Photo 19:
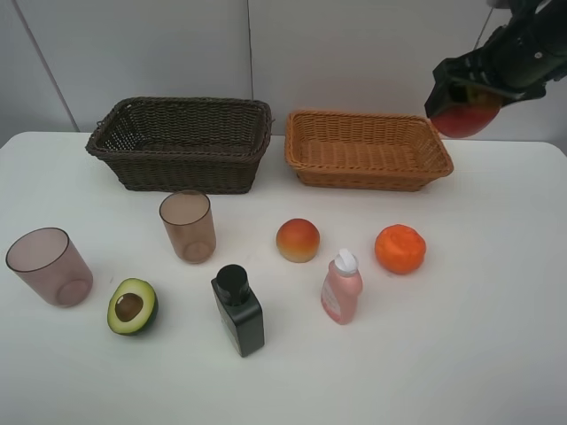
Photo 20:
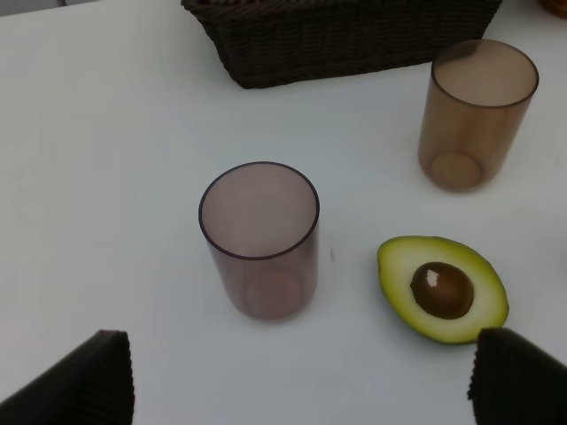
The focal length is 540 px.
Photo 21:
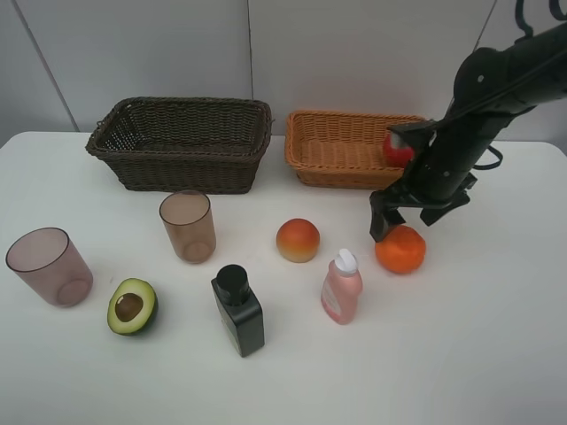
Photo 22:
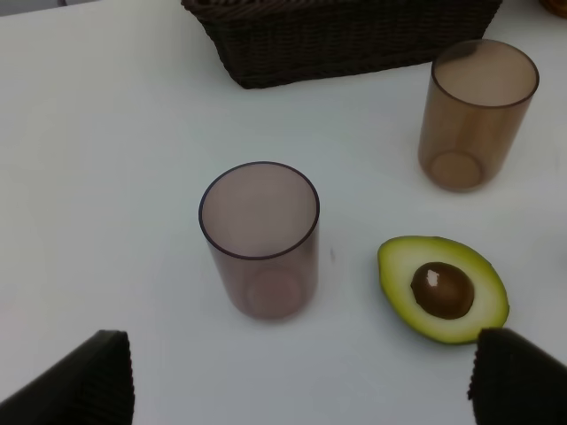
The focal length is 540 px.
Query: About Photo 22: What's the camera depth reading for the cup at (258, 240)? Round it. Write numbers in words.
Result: Forty centimetres.
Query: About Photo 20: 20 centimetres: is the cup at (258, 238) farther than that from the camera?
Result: Yes.
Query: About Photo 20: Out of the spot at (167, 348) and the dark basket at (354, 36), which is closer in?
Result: The spot at (167, 348).
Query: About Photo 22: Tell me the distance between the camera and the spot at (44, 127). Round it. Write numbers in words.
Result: Fifty-one centimetres.
